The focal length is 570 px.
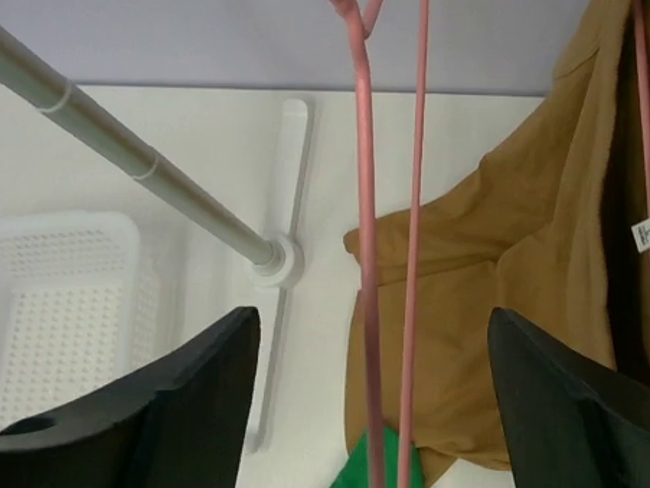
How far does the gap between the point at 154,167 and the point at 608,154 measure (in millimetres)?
261

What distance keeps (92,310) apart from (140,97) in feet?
0.879

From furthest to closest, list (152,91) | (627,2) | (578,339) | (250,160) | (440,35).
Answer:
(152,91), (250,160), (440,35), (578,339), (627,2)

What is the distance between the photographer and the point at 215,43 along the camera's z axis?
1.974 ft

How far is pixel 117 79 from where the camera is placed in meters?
0.727

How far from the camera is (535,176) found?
1.516 feet

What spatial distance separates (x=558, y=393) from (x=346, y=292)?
478mm

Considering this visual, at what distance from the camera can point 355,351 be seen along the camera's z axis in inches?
21.28

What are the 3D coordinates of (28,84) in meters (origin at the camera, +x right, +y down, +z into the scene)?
(-0.132, -0.072, 0.265)

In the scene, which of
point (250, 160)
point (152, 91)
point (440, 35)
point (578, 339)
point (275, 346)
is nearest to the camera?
point (578, 339)

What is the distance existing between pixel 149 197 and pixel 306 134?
20.1cm

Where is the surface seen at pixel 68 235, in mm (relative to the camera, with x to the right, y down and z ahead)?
(-247, -8, 570)

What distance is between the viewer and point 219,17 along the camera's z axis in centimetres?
55.4

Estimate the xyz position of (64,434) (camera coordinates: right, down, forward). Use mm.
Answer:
(-32, 24, 73)

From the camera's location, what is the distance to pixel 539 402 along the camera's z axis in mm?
101

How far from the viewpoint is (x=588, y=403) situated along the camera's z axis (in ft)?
0.263

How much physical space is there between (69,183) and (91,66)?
14.3cm

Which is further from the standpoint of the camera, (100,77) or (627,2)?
(100,77)

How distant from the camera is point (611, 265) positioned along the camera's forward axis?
267mm

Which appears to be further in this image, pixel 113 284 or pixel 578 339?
pixel 113 284

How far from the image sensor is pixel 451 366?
0.508m

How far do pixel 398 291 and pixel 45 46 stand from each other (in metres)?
0.495

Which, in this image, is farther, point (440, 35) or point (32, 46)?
point (32, 46)
